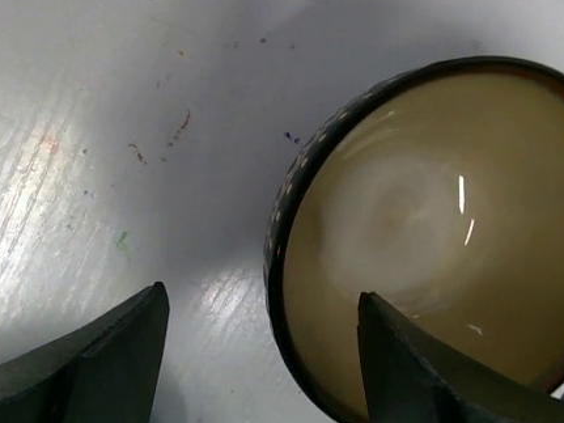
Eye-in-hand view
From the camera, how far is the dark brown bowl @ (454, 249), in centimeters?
~19.3 cm.
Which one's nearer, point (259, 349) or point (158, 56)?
Point (158, 56).
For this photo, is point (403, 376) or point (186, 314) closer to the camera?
Point (403, 376).
